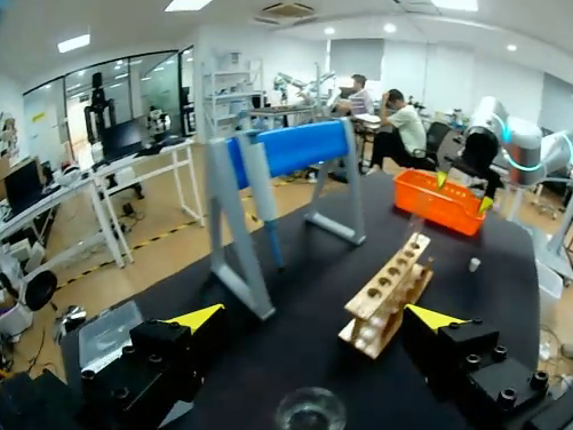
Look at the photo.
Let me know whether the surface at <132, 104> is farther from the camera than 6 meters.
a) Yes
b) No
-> b) No
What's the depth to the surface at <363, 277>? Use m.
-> 0.4 meters
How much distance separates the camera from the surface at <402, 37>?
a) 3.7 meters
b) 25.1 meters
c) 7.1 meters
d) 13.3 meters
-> a) 3.7 meters
